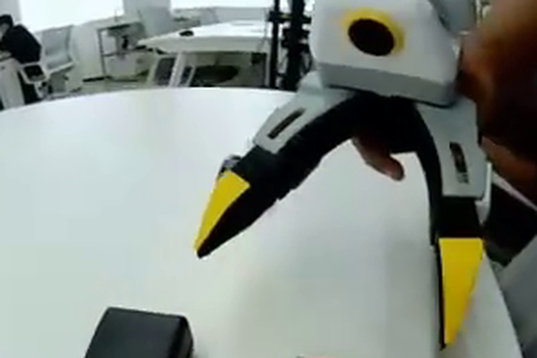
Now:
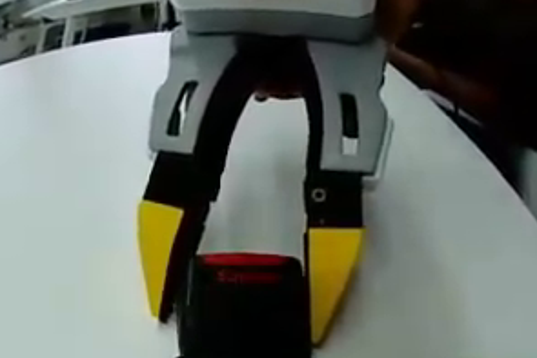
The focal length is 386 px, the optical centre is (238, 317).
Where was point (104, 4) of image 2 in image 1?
[215, 46]
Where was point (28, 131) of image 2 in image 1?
[104, 159]
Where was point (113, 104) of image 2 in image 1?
[172, 149]
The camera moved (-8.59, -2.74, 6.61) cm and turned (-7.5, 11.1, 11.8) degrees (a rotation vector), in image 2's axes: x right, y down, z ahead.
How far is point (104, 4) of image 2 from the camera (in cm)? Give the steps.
Match in image 1: (215, 46)
Lens distortion: too large to triangulate
Estimated depth ≈ 131.2 cm
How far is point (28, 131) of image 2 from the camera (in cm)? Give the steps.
Match in image 1: (104, 159)
Lens distortion: too large to triangulate
Estimated depth ≈ 27.6 cm
